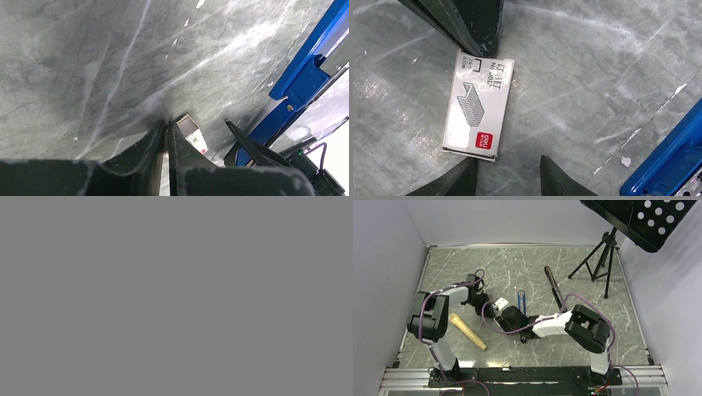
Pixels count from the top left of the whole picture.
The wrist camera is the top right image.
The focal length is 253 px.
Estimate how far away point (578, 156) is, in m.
0.155
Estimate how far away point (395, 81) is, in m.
0.150
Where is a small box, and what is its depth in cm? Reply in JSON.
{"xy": [477, 104], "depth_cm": 14.4}
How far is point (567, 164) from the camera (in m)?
0.155
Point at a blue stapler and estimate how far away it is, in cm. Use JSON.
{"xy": [685, 171], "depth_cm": 13.0}
